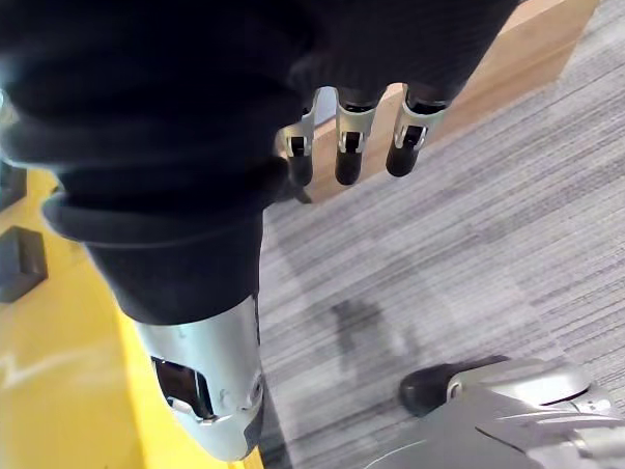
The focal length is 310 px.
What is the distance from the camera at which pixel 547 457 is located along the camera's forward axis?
0.164 m

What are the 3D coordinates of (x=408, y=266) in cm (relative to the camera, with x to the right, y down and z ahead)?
(18.2, 6.1, 59.7)

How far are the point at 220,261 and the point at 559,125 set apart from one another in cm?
70.9

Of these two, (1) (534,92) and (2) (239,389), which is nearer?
(2) (239,389)

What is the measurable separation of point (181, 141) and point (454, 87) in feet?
0.232

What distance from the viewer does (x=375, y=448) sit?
1.718 feet

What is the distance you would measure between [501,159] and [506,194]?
0.069 metres

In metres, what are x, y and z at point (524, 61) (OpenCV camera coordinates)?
(0.352, -0.286, 0.547)

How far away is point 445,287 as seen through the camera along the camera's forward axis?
0.567m

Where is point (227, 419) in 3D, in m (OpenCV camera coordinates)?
(-0.030, 0.065, 0.105)

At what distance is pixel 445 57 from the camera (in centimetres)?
6.7

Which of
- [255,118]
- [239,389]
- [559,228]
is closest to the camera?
[255,118]

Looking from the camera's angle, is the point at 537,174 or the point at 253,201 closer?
the point at 253,201

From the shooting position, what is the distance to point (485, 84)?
56.0cm

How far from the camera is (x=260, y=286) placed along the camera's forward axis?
673mm

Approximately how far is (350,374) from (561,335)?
0.339m

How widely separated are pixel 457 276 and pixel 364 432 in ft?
1.050

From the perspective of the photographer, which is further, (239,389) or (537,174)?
(537,174)

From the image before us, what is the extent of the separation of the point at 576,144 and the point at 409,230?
1.006 feet

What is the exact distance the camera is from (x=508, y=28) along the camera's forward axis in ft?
1.552

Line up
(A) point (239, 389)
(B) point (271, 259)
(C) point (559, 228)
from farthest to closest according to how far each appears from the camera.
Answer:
1. (B) point (271, 259)
2. (C) point (559, 228)
3. (A) point (239, 389)

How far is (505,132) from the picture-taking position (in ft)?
1.977

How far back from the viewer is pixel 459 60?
0.070m
